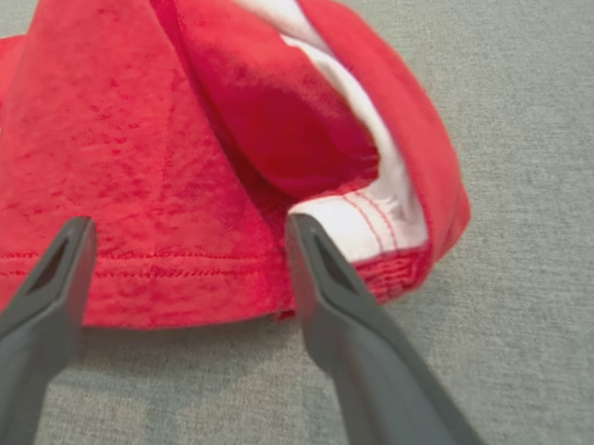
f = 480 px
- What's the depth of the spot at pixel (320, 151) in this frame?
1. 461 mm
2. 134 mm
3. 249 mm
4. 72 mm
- 2
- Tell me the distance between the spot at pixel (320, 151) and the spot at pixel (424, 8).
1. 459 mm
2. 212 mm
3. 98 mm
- 2
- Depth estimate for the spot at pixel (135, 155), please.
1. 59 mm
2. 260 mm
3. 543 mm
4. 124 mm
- 4
